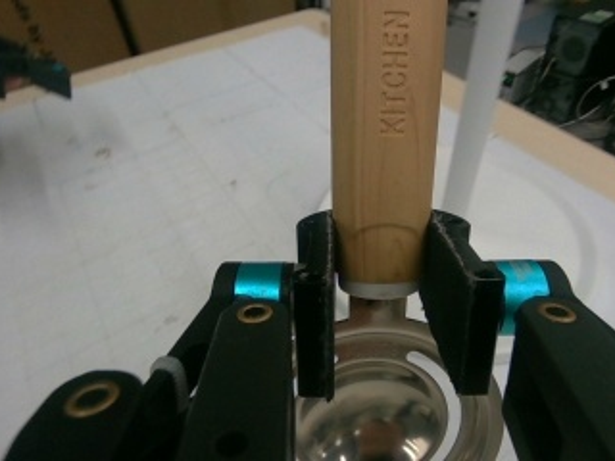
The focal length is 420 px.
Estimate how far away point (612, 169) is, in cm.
35.8
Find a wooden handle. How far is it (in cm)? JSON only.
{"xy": [383, 135], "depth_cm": 9.0}
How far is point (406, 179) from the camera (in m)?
0.094
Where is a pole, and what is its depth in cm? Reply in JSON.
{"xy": [479, 123], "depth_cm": 24.4}
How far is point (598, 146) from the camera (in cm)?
140.6
